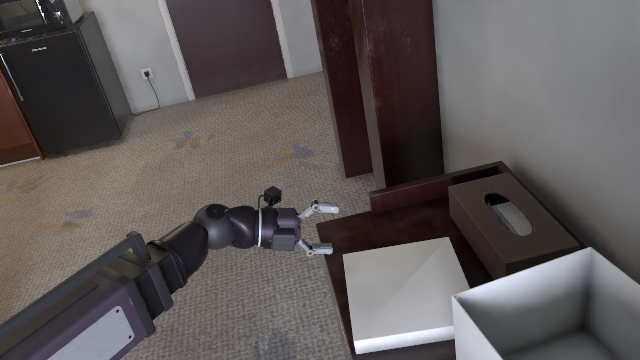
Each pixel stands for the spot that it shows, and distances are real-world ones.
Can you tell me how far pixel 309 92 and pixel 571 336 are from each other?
11.645ft

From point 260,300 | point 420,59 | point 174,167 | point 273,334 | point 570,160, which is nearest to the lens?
point 570,160

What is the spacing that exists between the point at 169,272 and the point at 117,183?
2.892 metres

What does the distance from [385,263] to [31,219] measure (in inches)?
113.44

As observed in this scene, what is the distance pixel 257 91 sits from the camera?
4471 mm

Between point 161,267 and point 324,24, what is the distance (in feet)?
6.684

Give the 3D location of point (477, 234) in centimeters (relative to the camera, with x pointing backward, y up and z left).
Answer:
(-101.9, -10.1, -29.2)

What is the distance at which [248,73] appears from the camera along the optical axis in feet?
14.948

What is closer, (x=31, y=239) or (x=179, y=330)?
(x=179, y=330)

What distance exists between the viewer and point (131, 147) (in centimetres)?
393.0

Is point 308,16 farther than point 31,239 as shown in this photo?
Yes

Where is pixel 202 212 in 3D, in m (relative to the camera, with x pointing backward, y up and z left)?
(-0.854, -0.050, 0.182)

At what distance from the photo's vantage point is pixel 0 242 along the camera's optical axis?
10.127ft

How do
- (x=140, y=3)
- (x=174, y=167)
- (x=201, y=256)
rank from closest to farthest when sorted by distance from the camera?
1. (x=201, y=256)
2. (x=174, y=167)
3. (x=140, y=3)

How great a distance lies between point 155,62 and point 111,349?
398.7 centimetres

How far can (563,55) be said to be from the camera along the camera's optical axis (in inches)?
36.61

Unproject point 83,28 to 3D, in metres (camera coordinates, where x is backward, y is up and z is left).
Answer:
(-3.753, 1.033, 1.613)

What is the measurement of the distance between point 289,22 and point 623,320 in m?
3.972

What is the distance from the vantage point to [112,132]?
3.973 metres

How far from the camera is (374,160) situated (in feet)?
6.235

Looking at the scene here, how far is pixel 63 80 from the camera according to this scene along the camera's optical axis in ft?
12.290

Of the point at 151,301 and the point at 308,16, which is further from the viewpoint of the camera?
the point at 308,16

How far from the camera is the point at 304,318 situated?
2.152 metres
